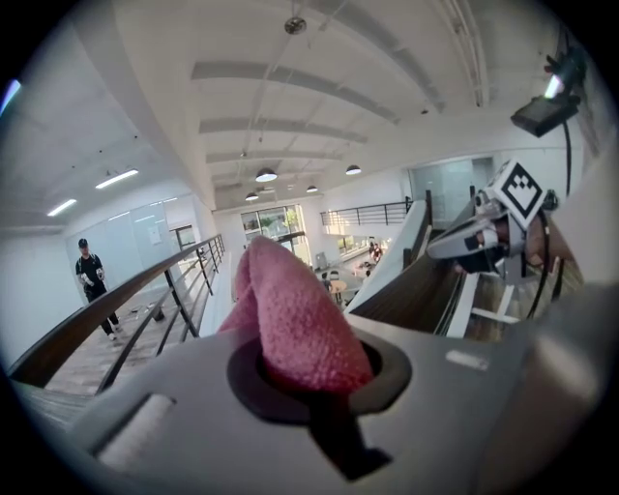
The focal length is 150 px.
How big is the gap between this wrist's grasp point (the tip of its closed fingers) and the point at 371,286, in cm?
290.0

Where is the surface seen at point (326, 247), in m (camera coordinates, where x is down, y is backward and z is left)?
(0.440, -9.163, -1.021)

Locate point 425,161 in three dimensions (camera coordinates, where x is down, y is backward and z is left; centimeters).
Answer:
(-245.3, -348.0, -354.8)

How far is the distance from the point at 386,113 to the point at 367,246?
261.29 inches

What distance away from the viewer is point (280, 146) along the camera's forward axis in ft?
14.16

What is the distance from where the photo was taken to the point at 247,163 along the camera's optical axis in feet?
15.69

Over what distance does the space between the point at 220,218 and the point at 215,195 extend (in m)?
1.10

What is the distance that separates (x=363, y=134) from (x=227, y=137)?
454.0 centimetres

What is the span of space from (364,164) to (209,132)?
5.30m

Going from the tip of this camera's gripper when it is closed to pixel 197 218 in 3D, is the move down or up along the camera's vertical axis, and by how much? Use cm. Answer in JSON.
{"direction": "up", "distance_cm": 66.1}

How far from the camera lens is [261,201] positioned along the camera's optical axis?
6966mm

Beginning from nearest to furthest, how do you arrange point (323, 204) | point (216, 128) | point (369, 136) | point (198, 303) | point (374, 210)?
point (198, 303) → point (216, 128) → point (369, 136) → point (374, 210) → point (323, 204)

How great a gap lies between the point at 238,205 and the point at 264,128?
14.077ft

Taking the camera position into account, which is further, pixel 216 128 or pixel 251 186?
pixel 251 186

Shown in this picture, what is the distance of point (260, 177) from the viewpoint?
10.201 feet

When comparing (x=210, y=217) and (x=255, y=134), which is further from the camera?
(x=210, y=217)

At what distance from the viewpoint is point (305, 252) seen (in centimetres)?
875.5

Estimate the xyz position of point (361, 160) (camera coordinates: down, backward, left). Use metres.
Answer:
(-3.302, -5.299, -2.068)

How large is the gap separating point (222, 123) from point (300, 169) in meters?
4.50

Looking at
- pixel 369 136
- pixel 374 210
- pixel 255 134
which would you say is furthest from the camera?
pixel 374 210

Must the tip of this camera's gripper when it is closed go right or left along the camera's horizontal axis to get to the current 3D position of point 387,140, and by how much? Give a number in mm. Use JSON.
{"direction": "right", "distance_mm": 2690}

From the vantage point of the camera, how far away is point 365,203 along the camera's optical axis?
19.935 feet

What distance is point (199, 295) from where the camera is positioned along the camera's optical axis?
151.4cm

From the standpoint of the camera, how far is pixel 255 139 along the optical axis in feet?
11.69

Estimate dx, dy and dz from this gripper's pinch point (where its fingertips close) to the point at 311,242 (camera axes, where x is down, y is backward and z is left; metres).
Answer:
(0.013, -8.547, -0.086)

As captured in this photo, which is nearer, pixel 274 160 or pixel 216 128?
pixel 216 128

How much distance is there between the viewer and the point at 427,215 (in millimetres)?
3759
